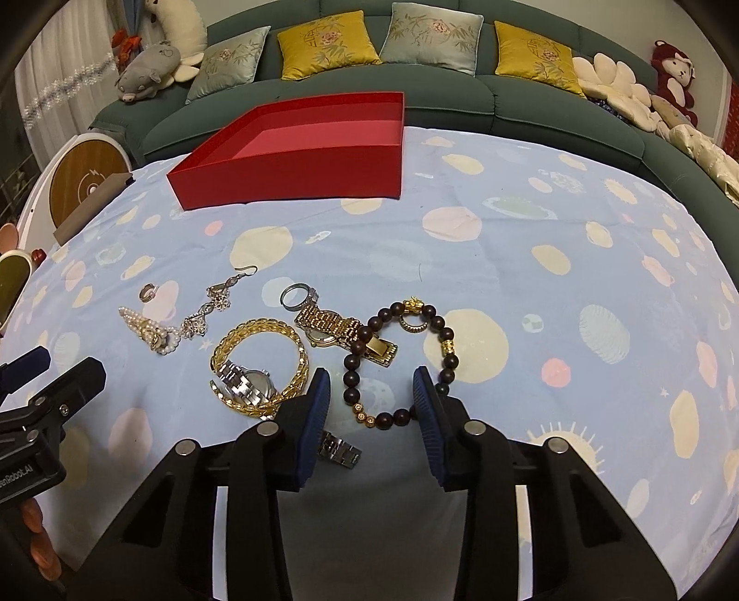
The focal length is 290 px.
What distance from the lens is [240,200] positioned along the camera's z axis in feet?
0.820

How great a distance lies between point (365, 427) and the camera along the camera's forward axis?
0.125m

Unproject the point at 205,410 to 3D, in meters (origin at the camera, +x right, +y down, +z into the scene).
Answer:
(-0.091, 0.061, 0.130)

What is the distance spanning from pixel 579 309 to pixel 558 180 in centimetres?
20.2

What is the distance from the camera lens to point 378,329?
5.83 inches

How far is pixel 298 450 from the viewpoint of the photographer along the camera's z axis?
71mm

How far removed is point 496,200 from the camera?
232 mm

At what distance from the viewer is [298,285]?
7.12 inches

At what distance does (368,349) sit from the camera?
146 millimetres

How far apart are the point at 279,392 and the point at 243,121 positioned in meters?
0.402

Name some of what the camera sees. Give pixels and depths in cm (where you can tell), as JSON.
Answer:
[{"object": "red box", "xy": [296, 152], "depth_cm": 20.7}, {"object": "gold chain bangle", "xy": [259, 365]}, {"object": "gold watch", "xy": [340, 330], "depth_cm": 15.1}, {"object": "silver watch", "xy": [247, 386], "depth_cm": 13.3}, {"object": "silver ring", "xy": [298, 296]}, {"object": "dangling earring", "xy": [215, 300], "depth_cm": 17.8}]

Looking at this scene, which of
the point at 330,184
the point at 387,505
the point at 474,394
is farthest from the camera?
the point at 330,184

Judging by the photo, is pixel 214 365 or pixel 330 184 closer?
pixel 214 365

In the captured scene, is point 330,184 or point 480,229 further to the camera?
point 330,184

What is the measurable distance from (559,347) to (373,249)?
0.140 meters

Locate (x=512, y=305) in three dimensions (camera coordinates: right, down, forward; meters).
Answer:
(0.089, 0.003, 0.162)

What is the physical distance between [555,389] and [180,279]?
0.272 metres

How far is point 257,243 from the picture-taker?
0.692 ft
